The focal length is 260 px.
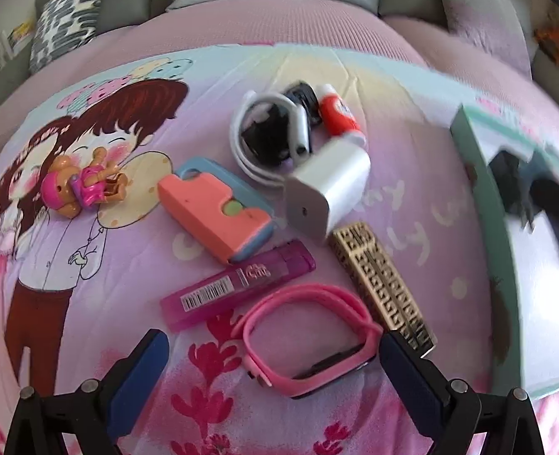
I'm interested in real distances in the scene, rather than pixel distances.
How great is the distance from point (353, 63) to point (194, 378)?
1.073 feet

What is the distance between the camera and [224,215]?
127mm

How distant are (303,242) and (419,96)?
0.22m

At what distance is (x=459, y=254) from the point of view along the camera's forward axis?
13.6 centimetres

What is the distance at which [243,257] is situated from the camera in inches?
4.88

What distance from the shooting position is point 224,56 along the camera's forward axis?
0.25 meters

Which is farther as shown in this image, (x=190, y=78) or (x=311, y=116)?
(x=190, y=78)

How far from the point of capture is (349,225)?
0.13 m

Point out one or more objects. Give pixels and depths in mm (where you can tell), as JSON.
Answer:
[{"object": "purple lighter", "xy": [238, 284], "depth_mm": 118}, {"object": "red bottle", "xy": [338, 110], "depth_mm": 167}, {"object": "small doll", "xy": [80, 184], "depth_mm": 133}, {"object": "pink wristband", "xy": [310, 339], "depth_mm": 114}, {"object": "gold patterned bar", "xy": [384, 284], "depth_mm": 116}, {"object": "coiled white cable", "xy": [236, 138]}]

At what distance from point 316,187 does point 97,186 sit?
13.9 centimetres

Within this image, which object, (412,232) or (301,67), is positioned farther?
(301,67)

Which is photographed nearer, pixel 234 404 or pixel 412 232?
pixel 234 404

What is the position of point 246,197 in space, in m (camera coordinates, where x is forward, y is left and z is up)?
(0.135, 0.017, 0.016)

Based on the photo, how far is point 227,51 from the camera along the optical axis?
0.859 feet

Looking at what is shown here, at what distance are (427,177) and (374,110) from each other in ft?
0.25

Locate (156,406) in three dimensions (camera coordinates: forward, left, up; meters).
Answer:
(0.094, 0.062, -0.087)

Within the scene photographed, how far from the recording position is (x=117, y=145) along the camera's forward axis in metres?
0.18

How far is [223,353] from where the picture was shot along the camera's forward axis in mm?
110
